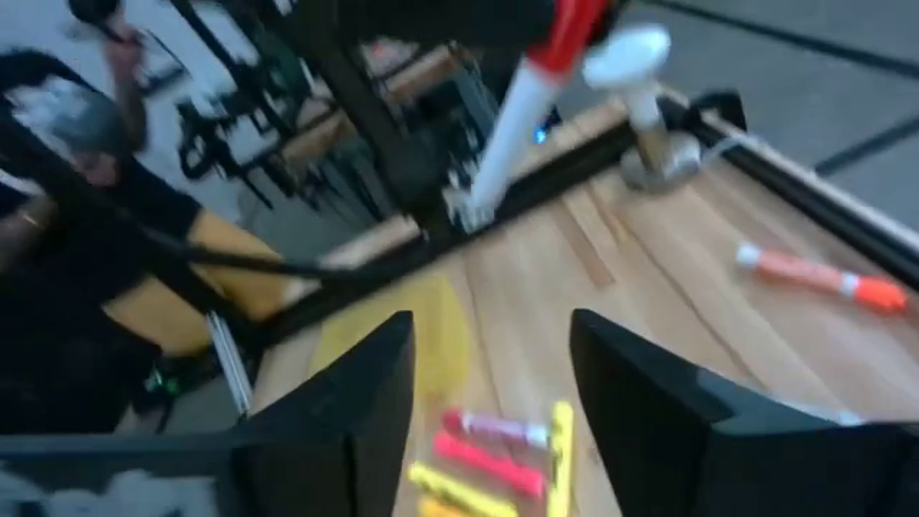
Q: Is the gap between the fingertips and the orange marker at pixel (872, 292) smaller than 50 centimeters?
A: Yes.
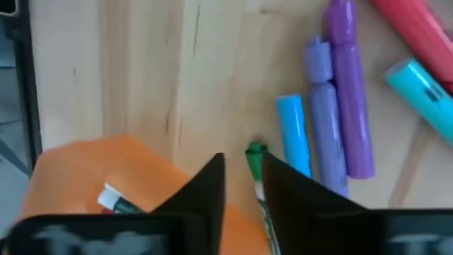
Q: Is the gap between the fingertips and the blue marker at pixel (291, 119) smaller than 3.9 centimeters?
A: No.
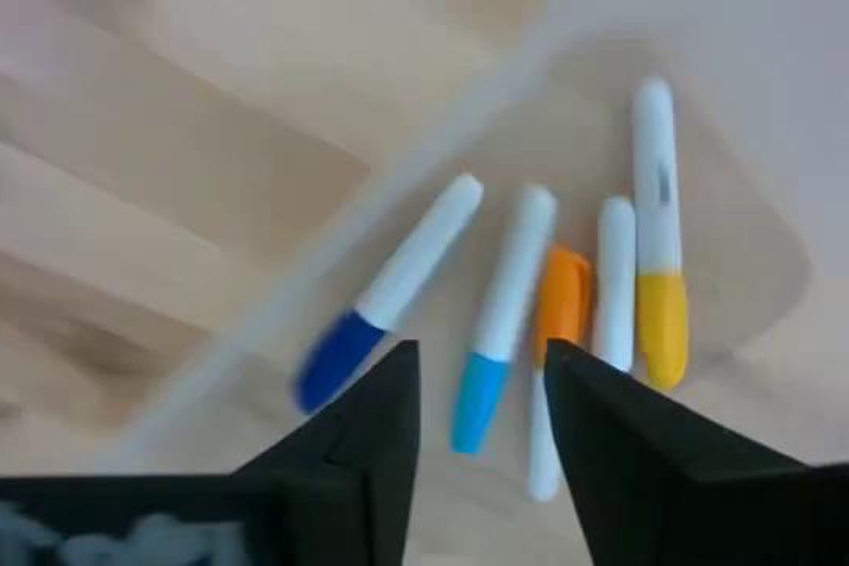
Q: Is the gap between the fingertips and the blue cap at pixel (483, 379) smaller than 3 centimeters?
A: No.
